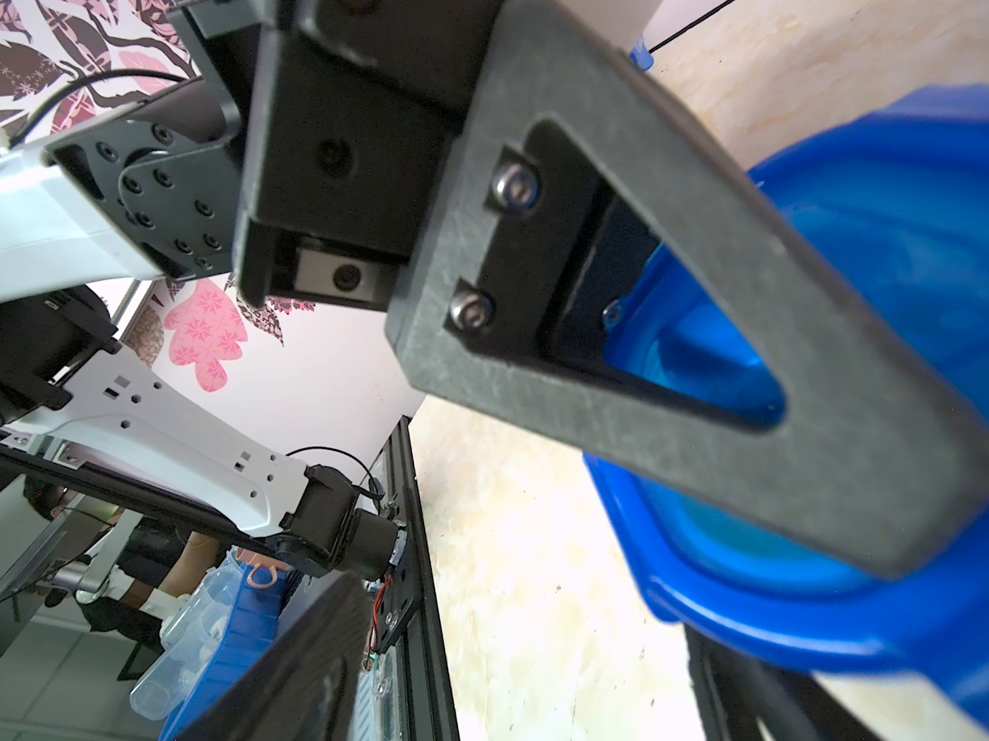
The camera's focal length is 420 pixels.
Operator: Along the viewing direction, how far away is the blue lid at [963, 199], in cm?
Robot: 6.1
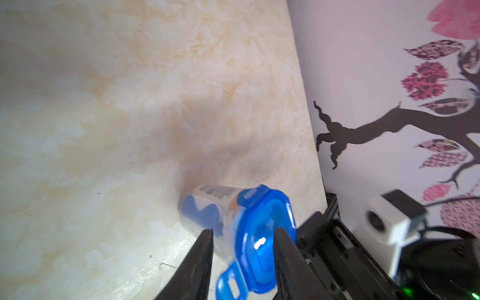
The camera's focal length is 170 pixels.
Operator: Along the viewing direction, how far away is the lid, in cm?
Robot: 16.6
